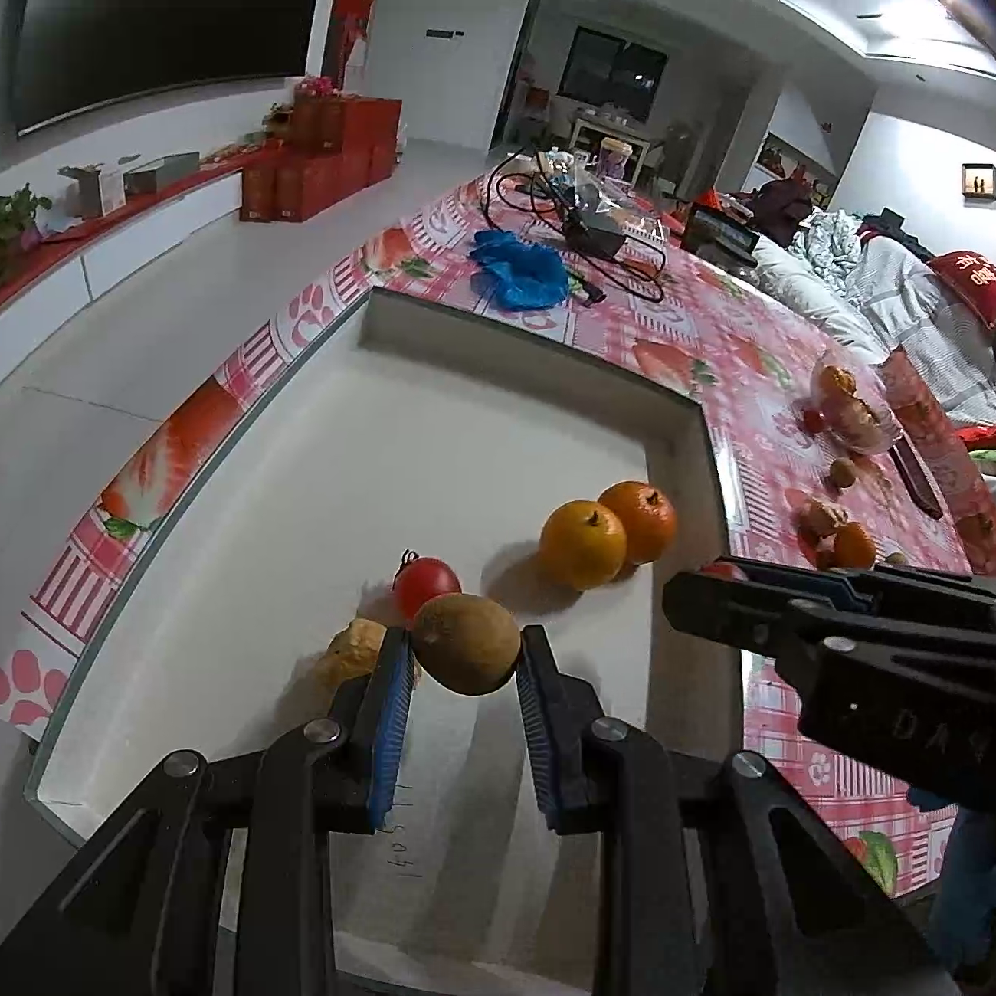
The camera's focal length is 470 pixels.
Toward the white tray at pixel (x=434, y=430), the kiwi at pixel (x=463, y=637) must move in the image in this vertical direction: up.
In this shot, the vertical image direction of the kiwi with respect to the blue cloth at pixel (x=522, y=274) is down.
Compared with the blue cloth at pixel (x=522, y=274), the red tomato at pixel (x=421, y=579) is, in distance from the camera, closer.
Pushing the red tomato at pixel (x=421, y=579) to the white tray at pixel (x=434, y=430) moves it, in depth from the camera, farther
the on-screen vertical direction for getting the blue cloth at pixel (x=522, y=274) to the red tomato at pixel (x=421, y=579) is down
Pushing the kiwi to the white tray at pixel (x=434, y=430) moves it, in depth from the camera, farther
